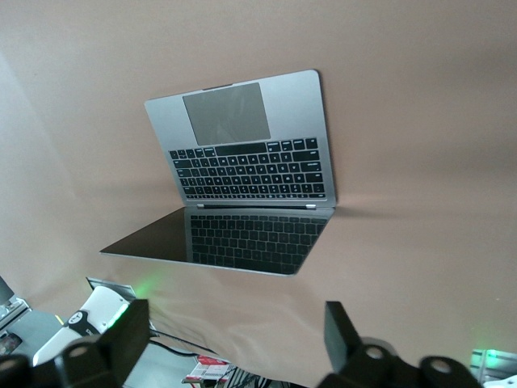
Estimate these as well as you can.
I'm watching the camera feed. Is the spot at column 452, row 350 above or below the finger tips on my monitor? below
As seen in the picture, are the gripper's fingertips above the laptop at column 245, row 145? no
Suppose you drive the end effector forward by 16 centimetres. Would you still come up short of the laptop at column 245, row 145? yes
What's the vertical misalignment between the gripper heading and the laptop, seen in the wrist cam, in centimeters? up 10.0 centimetres
